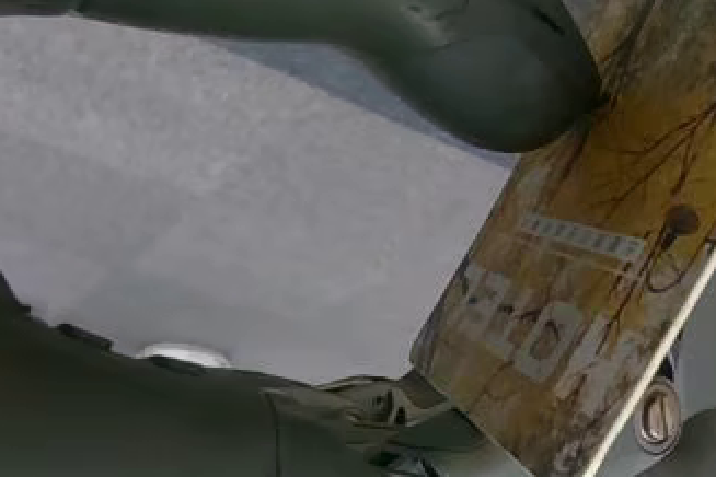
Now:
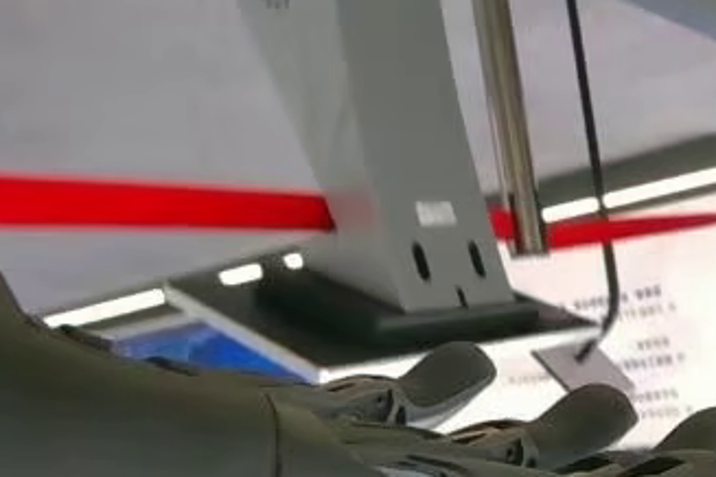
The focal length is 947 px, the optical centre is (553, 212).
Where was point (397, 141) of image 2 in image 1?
out of view
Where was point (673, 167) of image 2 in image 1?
out of view
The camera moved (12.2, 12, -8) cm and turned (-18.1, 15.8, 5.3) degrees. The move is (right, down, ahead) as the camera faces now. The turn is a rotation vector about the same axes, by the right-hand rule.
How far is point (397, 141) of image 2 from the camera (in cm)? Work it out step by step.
In image 1: out of view, so can't triangulate
Depth by eye ~ 119.0 cm
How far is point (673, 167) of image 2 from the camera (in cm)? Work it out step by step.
In image 1: out of view, so can't triangulate
Depth by eye ~ 524.3 cm
